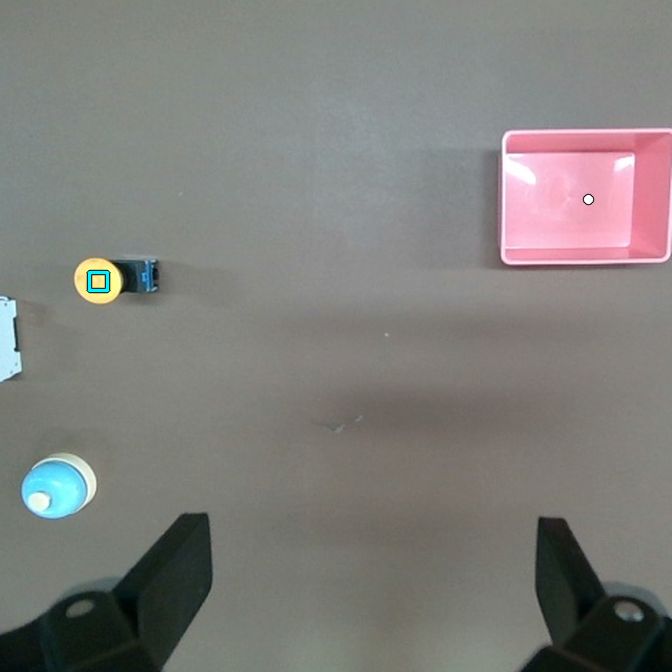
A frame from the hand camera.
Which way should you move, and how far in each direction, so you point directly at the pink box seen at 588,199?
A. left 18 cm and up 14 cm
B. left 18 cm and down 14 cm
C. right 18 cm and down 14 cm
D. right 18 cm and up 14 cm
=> D
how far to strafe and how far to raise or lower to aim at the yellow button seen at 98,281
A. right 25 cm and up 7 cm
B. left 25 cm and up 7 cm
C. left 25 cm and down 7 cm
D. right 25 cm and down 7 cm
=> B
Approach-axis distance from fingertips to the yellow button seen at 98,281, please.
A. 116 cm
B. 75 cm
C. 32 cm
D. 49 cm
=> C
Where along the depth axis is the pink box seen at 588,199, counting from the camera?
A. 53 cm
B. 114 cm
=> A
